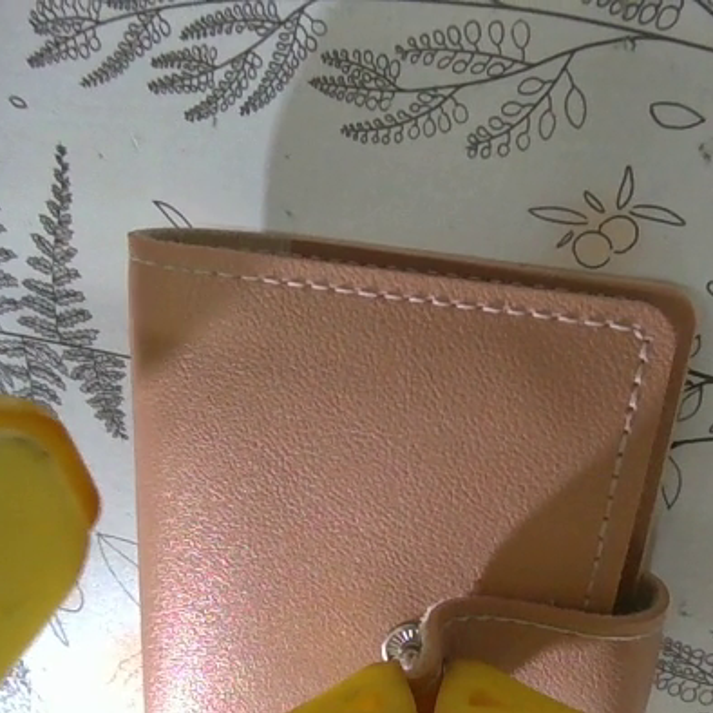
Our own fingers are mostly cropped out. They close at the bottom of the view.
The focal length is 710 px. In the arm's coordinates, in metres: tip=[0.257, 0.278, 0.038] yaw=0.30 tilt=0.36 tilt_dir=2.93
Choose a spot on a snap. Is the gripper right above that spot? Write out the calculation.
Snap: at (404, 639)
Going straight down, the gripper lands at: (469, 608)
Gap right in the picture ≈ -0.005 m
Gap up in the picture ≈ 0.006 m (measured parallel to the ground, though from here the point appears below the landing spot)
Picture right, in the arm's axes = (cos(yaw), sin(yaw)) = (cos(0.30), sin(0.30)) = (0.955, 0.296)
Picture up, in the arm's axes = (-sin(yaw), cos(yaw)) = (-0.296, 0.955)
Move = gap right × picture right + gap up × picture up = -0.005 × (0.955, 0.296) + 0.006 × (-0.296, 0.955) = (-0.007, 0.004) m
New position = tip + move = (0.257, 0.278) + (-0.007, 0.004) = (0.250, 0.282) m
Length of the move = √((-0.007)² + 0.004²) = 0.008 m
Lined up (within 0.02 m)? 0.008 < 0.02, so yes
